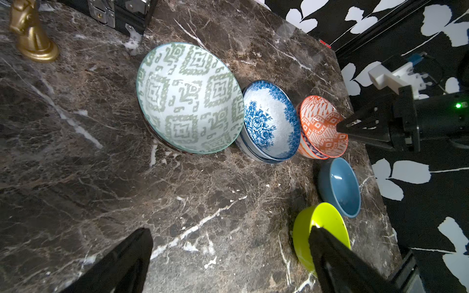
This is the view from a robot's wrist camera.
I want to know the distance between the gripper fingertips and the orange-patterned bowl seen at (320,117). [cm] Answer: 30
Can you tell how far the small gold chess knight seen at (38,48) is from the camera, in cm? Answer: 16
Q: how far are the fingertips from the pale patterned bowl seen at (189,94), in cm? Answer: 17
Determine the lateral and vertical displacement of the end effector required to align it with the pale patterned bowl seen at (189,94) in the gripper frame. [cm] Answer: left: 5 / up: 4
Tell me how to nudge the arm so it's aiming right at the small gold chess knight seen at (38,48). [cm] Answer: left: 19 / up: 9
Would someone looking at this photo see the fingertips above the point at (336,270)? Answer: yes
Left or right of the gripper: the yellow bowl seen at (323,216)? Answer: right
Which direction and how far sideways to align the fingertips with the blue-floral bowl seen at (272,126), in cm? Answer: right: 7
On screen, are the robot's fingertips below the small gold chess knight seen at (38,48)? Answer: yes
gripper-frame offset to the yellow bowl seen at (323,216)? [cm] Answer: right: 17 / down: 16 / forward: 15
